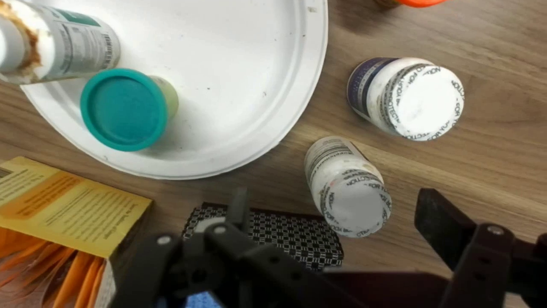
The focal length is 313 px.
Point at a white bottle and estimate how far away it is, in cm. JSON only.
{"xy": [347, 188], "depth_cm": 17.5}
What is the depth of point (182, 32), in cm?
22.9
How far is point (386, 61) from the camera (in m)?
0.190
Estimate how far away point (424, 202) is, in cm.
15.2
